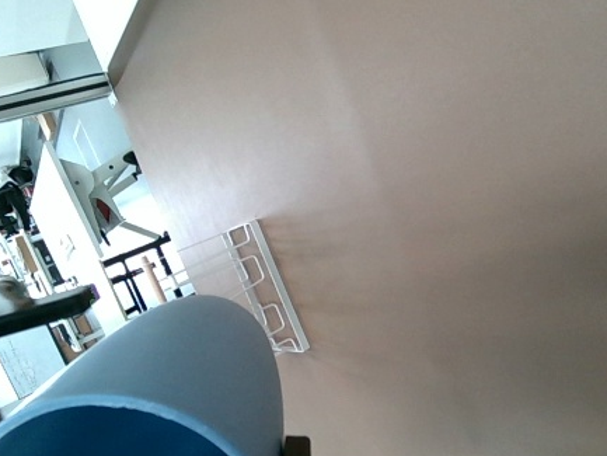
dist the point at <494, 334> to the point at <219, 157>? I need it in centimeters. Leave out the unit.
54.6
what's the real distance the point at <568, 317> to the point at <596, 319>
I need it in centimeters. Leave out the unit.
2.6
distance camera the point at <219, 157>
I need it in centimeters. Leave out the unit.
90.5
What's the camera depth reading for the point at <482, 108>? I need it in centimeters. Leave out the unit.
45.1
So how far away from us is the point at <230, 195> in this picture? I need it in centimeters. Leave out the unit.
92.1
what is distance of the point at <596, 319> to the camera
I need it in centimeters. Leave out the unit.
42.4
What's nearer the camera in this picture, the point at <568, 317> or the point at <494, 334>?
point at <568, 317>
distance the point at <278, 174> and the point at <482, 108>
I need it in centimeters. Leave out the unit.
36.2
